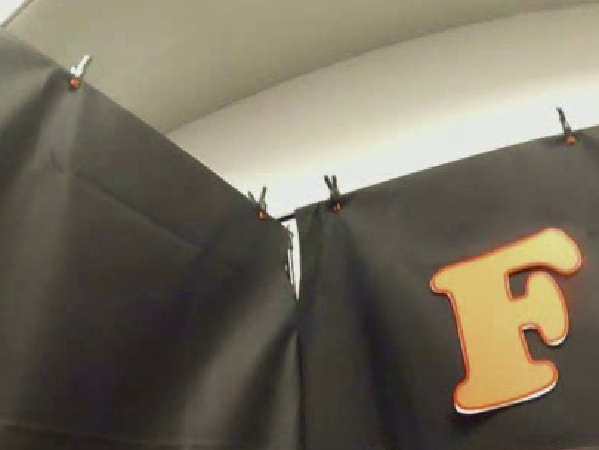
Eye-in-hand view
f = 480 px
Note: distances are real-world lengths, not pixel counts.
distance between the spot at (37,276) and the spot at (512,406): 70 cm
the spot at (151,221) compared to the spot at (269,327), nearer: the spot at (151,221)
the spot at (73,311) camera range: 55 cm
